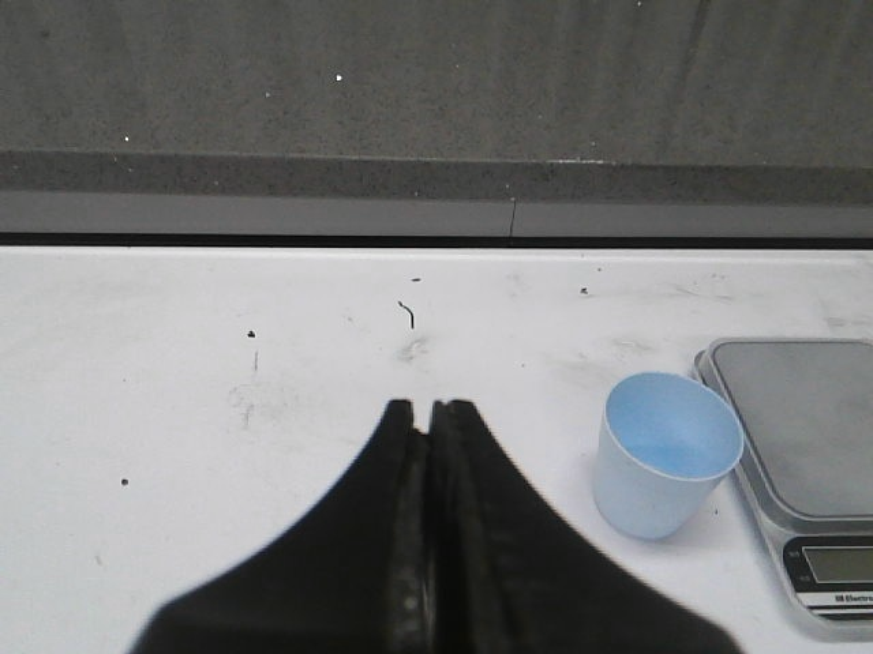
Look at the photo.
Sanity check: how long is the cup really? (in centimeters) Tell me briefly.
Approximately 10.1cm.
